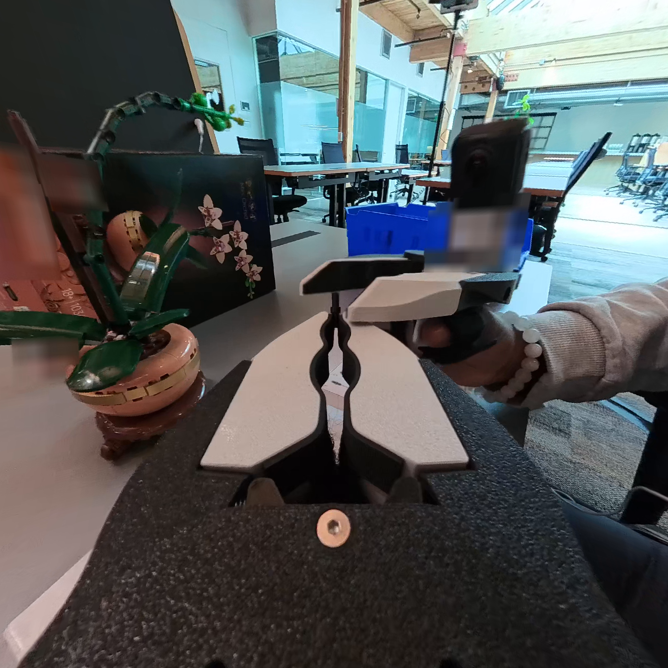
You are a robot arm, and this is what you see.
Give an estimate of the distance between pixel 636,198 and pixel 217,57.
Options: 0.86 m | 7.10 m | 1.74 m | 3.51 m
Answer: 7.10 m
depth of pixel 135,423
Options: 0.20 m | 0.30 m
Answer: 0.20 m
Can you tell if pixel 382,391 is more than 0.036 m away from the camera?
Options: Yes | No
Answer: Yes
